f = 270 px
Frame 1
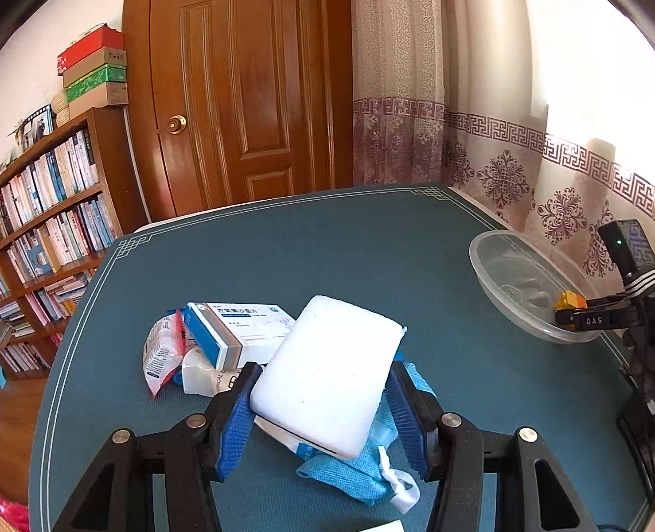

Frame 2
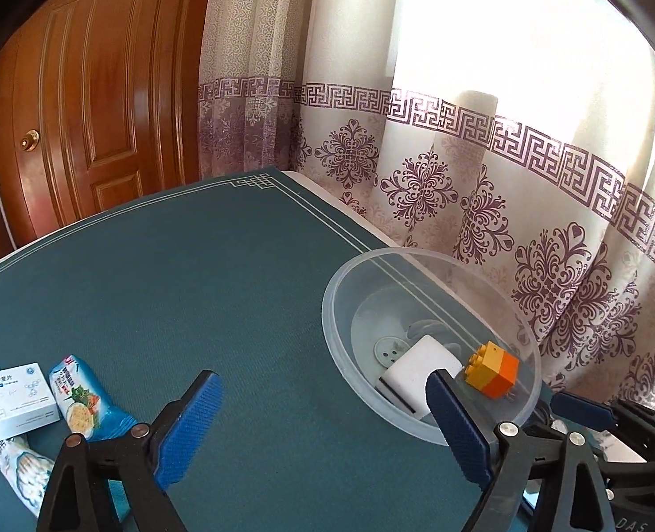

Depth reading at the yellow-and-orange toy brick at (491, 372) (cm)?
18.9 cm or so.
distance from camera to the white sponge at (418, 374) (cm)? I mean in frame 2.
It's 18.1 cm away.
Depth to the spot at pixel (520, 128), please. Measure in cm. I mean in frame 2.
Depth: 21.9 cm.
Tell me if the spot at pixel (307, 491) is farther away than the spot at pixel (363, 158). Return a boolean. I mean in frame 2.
False
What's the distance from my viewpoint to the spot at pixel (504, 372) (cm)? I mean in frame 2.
It's roughly 18.5 cm from the lens.
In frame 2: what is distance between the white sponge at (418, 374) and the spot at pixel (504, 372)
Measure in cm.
8.6 cm
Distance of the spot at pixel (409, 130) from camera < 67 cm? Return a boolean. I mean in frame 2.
True
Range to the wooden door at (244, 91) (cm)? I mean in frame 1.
It's 79.1 cm away.
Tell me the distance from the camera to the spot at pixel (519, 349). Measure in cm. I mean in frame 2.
I'd say 23.0 cm.
